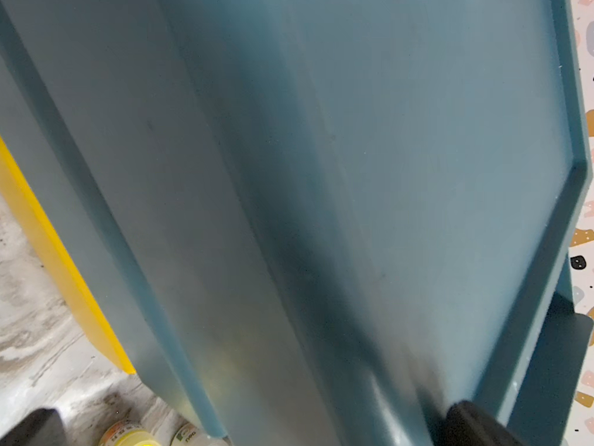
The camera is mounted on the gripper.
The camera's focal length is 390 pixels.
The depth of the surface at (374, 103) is 80 mm.
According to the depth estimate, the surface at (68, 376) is 235 mm from the camera.
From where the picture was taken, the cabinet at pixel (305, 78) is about 60 mm away.
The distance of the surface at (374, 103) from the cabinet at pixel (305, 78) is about 25 mm.
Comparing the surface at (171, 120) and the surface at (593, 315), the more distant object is the surface at (593, 315).
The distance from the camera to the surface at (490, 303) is 125 mm.
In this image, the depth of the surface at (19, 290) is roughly 214 mm.
